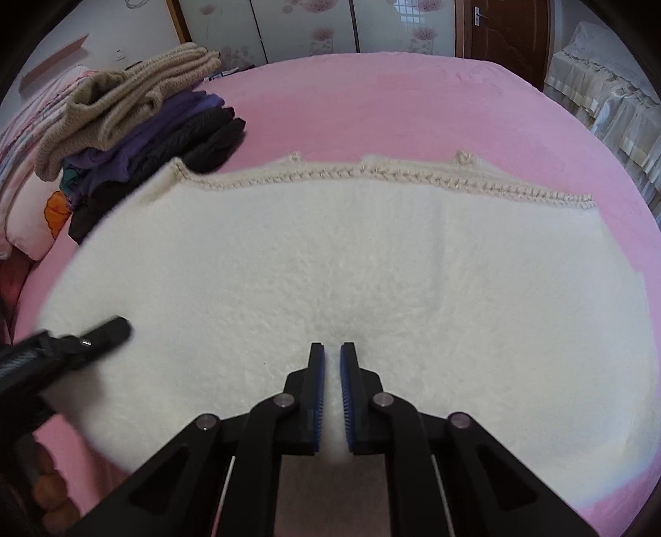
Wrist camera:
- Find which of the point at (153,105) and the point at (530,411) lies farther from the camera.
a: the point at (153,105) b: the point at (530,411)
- a
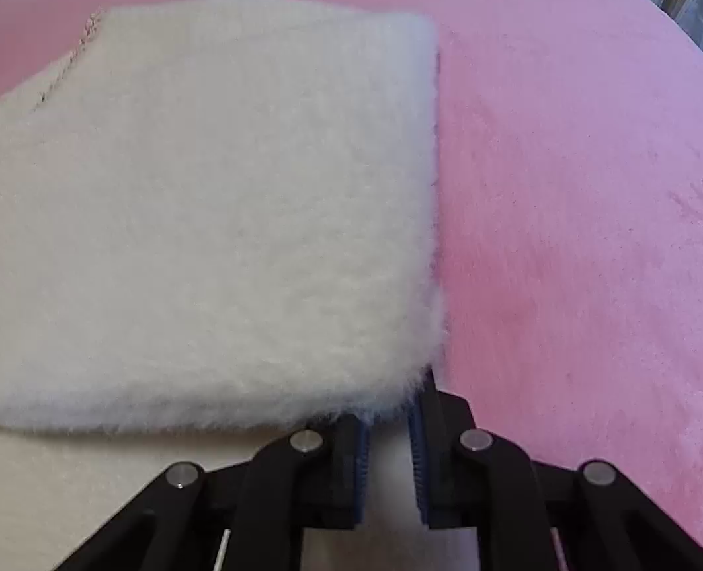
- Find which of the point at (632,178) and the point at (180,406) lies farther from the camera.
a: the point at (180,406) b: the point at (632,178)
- b
